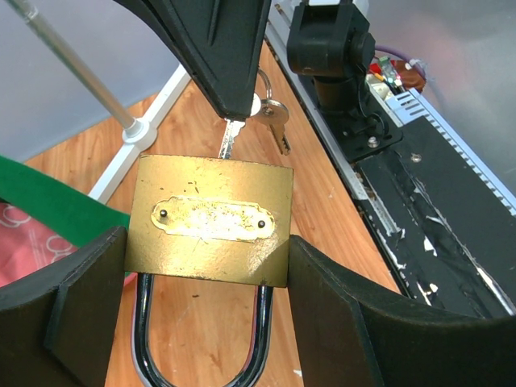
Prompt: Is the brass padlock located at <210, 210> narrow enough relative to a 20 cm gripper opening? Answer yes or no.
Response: yes

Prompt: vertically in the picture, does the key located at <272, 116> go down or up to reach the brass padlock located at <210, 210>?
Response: down

